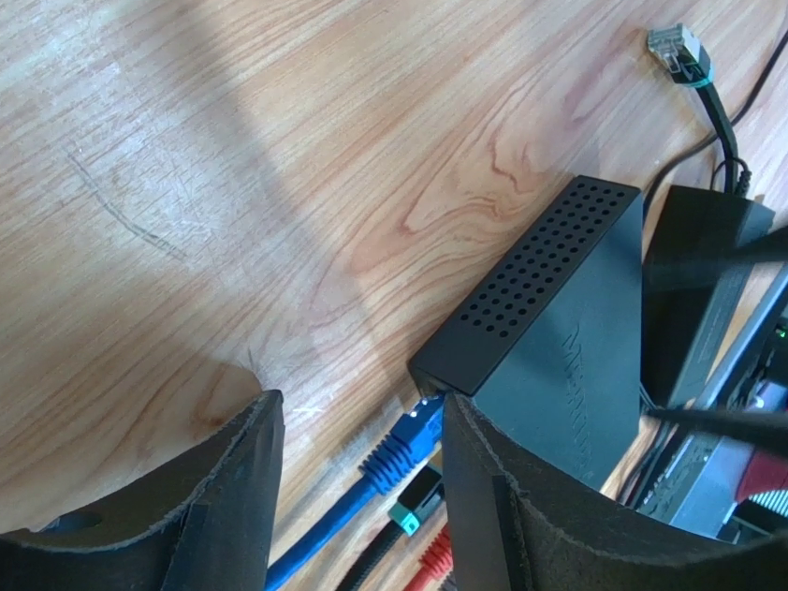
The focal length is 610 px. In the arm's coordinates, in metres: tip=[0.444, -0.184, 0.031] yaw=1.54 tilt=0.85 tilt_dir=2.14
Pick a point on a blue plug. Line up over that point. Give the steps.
Blue plug: pixel (407, 438)
Spot straight below the gripper: (314, 384)
Gap right in the picture: about 0.024 m
Gap up in the picture: about -0.021 m
Picture right, in the arm's axes = (cos(yaw), sin(yaw)) = (cos(1.54), sin(1.54)) = (0.031, 1.000)
Picture up, in the arm's axes = (-sin(yaw), cos(yaw)) = (-1.000, 0.031)
Move = gap right * picture right + gap up * picture up = 0.024 * (0.031, 1.000) + (-0.021) * (-1.000, 0.031) = (0.022, 0.023) m
Target = tip + move = (0.444, -0.184) + (0.022, 0.023) = (0.466, -0.161) m
Length of the move = sqrt(0.022^2 + 0.023^2) = 0.032 m
Lined up before the move (within 0.02 m)? 0.032 >= 0.02, so no
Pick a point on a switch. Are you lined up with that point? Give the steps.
Switch: pixel (560, 343)
Spot straight below the gripper: (314, 384)
Gap right in the picture: about 0.086 m
Gap up in the picture: about -0.008 m, ignoring height (the point only appears above the landing spot because of the viewpoint)
Picture right, in the arm's axes = (cos(yaw), sin(yaw)) = (cos(1.54), sin(1.54)) = (0.031, 1.000)
Picture up, in the arm's axes = (-sin(yaw), cos(yaw)) = (-1.000, 0.031)
Move = gap right * picture right + gap up * picture up = 0.086 * (0.031, 1.000) + (-0.008) * (-1.000, 0.031) = (0.011, 0.086) m
Target = tip + move = (0.444, -0.184) + (0.011, 0.086) = (0.455, -0.098) m
Length of the move = sqrt(0.011^2 + 0.086^2) = 0.087 m
Lined up (within 0.02 m)? 0.087 >= 0.02, so no
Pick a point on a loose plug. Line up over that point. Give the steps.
Loose plug: pixel (674, 51)
Spot straight below the gripper: (314, 384)
Gap right in the picture: about 0.163 m
Gap up in the picture: about 0.081 m
Picture right, in the arm's axes = (cos(yaw), sin(yaw)) = (cos(1.54), sin(1.54)) = (0.031, 1.000)
Picture up, in the arm's axes = (-sin(yaw), cos(yaw)) = (-1.000, 0.031)
Move = gap right * picture right + gap up * picture up = 0.163 * (0.031, 1.000) + 0.081 * (-1.000, 0.031) = (-0.076, 0.166) m
Target = tip + move = (0.444, -0.184) + (-0.076, 0.166) = (0.368, -0.018) m
Length of the move = sqrt((-0.076)^2 + 0.166^2) = 0.183 m
Lined up before the move (within 0.02 m)? 0.183 >= 0.02, so no
